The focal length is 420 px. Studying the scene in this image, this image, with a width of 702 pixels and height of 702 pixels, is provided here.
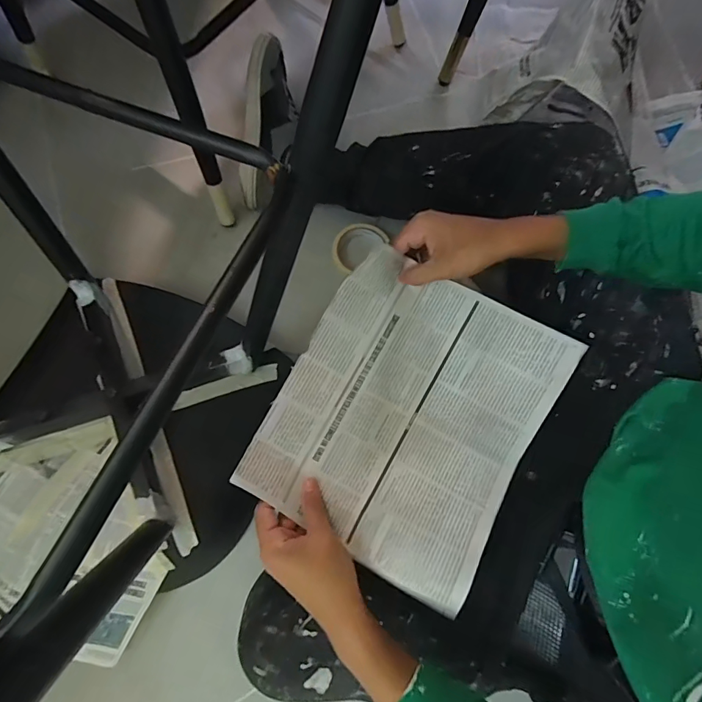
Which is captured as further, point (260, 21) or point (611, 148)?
point (260, 21)

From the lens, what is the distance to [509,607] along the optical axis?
44.7 centimetres

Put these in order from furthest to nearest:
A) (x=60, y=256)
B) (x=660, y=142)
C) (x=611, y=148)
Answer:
(x=660, y=142) > (x=60, y=256) > (x=611, y=148)

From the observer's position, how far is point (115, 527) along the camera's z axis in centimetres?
53.7

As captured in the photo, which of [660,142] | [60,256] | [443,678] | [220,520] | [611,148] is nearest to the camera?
[443,678]

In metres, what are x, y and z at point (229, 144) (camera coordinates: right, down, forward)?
(-0.098, -0.166, 0.340)

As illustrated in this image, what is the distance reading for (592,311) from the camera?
48.6 cm

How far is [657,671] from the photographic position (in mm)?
279

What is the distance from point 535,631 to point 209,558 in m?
0.430

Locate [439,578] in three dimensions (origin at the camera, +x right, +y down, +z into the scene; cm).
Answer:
(8.4, 21.6, 40.1)

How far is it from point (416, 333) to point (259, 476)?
22.7 cm

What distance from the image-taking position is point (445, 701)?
13.64 inches

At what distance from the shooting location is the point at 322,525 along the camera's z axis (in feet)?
1.348

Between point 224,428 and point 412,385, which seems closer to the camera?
point 412,385

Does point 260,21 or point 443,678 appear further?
point 260,21

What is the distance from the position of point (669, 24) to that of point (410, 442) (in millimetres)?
1034

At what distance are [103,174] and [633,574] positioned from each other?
0.933 meters

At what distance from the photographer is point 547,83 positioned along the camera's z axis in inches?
20.32

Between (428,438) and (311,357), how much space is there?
0.157 m

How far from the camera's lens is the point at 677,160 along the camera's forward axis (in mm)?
736

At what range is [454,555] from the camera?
1.349ft

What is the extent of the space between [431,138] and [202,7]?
63.5cm

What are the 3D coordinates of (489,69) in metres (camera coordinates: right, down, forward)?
(0.259, -0.527, 0.792)
